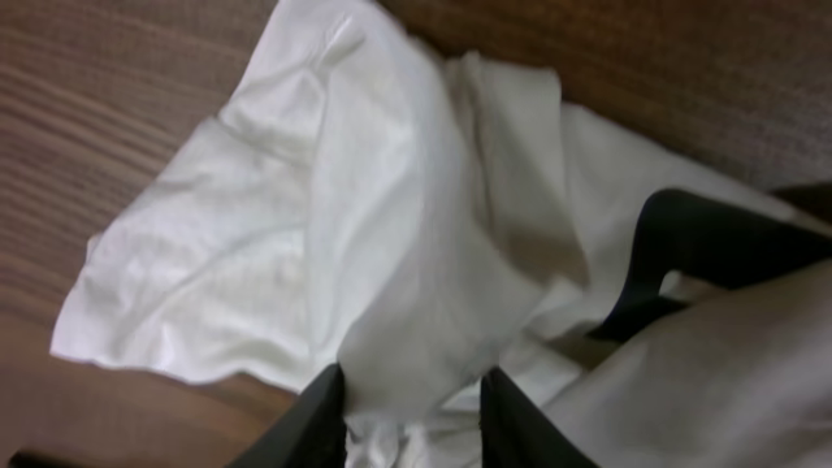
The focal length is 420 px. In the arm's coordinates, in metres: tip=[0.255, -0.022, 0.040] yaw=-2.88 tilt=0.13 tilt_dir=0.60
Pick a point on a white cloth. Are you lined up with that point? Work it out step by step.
White cloth: at (380, 225)
Spot straight below the gripper: (433, 262)
Error right in the picture ≈ -0.013 m
Error up in the picture ≈ 0.022 m
Picture right, in the arm's axes = (cos(yaw), sin(yaw)) = (cos(-2.88), sin(-2.88)) = (-0.966, -0.259)
Picture up, in the arm's axes = (-sin(yaw), cos(yaw)) = (0.259, -0.966)
Move = error right × picture right + error up × picture up = -0.013 × (-0.966, -0.259) + 0.022 × (0.259, -0.966) = (0.018, -0.018) m
Target = tip + move = (0.255, -0.022) + (0.018, -0.018) = (0.273, -0.040) m
Length of the move = √(0.018² + (-0.018)²) = 0.025 m
Lined up (within 0.02 m)? 0.025 ≥ 0.02, so no
